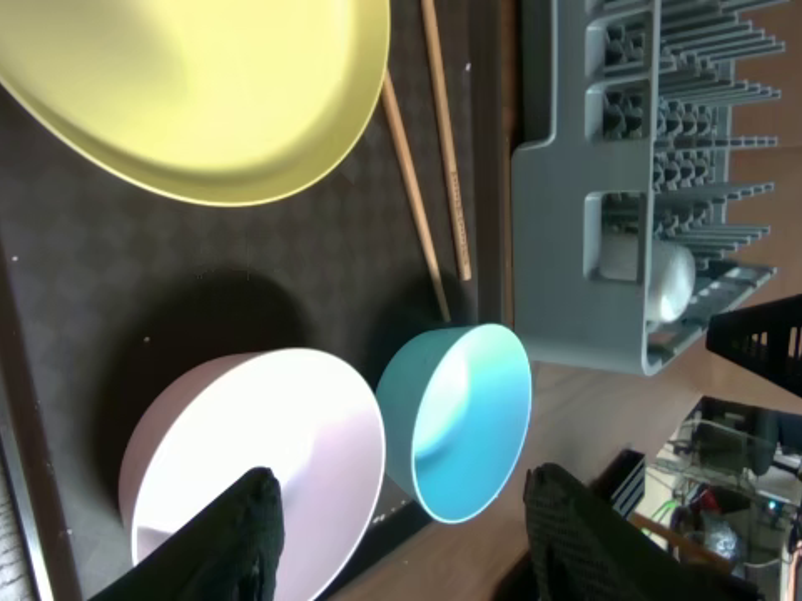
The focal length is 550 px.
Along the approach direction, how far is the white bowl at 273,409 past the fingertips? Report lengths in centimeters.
14.0 cm
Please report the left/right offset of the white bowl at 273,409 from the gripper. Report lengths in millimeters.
left 59 mm
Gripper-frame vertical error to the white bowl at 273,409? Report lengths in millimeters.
down 89 mm
